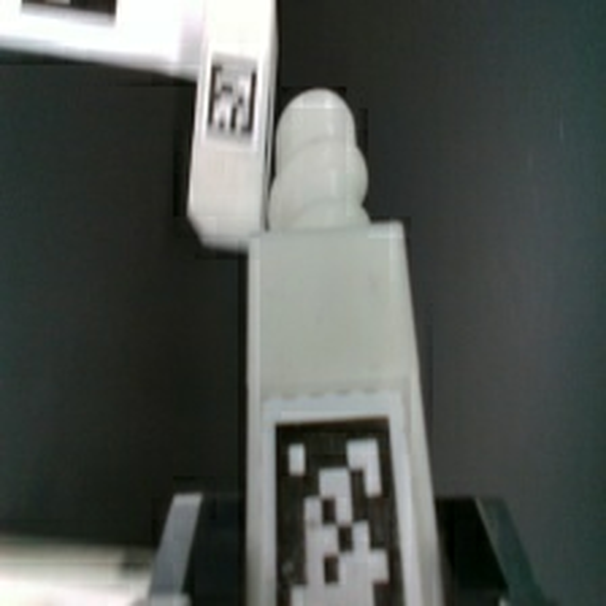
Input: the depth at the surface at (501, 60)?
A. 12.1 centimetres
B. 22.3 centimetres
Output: B. 22.3 centimetres
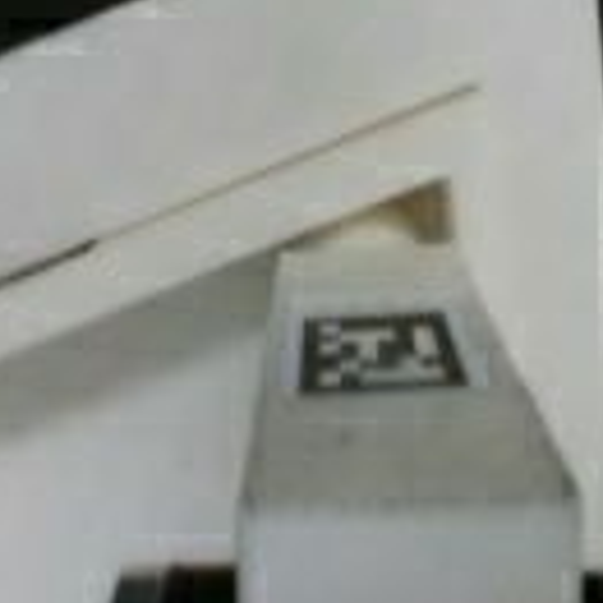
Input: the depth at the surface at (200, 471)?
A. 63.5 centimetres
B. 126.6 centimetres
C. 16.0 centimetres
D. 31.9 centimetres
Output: C. 16.0 centimetres
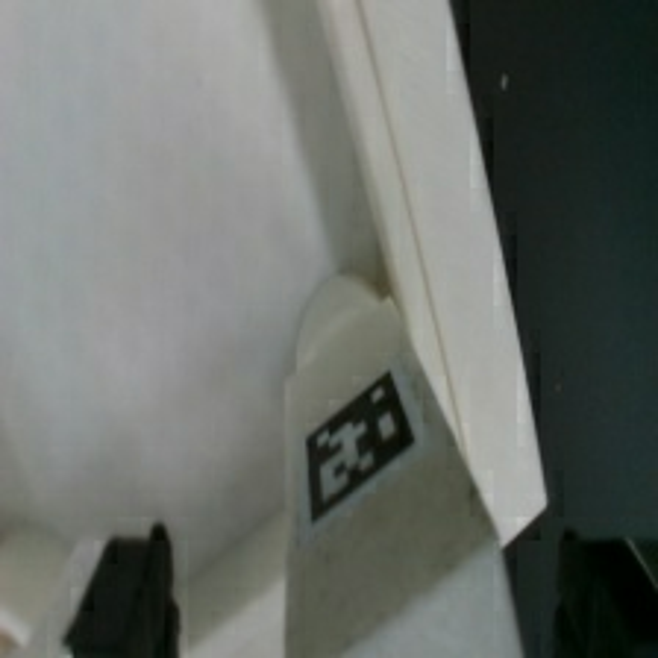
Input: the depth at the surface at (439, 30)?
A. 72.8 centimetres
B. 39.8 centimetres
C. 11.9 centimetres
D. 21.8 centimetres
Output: C. 11.9 centimetres
